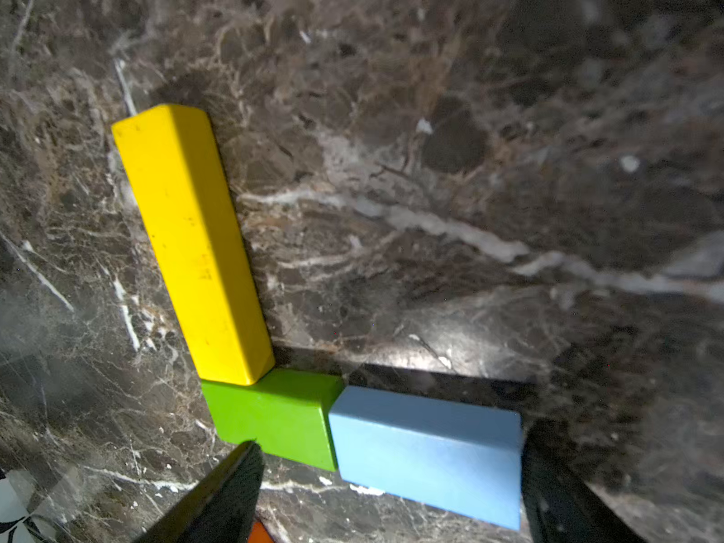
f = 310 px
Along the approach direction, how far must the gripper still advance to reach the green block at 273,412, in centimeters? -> 1.5
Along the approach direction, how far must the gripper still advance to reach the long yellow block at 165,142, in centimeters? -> 3.3
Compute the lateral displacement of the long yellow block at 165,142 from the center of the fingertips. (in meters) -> 0.067 left
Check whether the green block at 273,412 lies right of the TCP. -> No
